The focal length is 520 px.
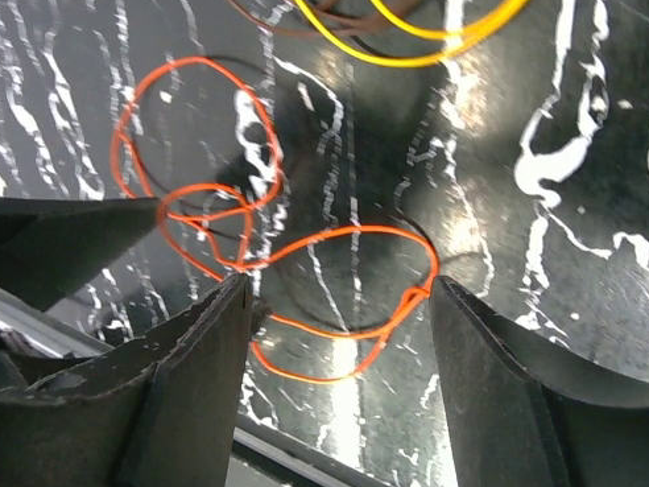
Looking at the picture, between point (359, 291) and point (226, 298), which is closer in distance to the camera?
point (226, 298)

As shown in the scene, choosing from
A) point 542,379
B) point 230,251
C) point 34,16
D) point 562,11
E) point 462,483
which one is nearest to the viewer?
point 542,379

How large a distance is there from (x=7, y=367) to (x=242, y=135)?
0.134 metres

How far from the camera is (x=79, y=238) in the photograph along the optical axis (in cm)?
23.3

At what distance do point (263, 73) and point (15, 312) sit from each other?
41.3 centimetres

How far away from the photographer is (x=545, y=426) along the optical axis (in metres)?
0.066

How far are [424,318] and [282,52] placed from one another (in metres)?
0.127

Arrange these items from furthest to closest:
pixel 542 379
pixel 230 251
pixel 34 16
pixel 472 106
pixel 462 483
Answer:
pixel 34 16 → pixel 230 251 → pixel 472 106 → pixel 462 483 → pixel 542 379

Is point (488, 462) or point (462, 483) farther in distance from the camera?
point (462, 483)

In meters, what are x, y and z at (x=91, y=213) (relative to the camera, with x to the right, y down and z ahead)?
(-0.103, -0.014, 0.233)

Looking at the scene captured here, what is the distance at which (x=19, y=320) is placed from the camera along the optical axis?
504mm

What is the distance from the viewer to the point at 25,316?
1.617 feet

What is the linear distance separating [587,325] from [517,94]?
84 mm

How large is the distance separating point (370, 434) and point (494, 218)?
0.142 meters

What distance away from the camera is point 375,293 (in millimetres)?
231

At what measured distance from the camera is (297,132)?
22.3 cm

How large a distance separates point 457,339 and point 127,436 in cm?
7.4

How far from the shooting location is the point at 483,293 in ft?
0.652

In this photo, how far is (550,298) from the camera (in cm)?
18.3

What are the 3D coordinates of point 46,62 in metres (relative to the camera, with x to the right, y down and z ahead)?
(-0.172, -0.112, 0.320)

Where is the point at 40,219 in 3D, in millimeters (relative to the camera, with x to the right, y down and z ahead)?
(-117, -10, 216)

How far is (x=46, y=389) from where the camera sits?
0.072 m
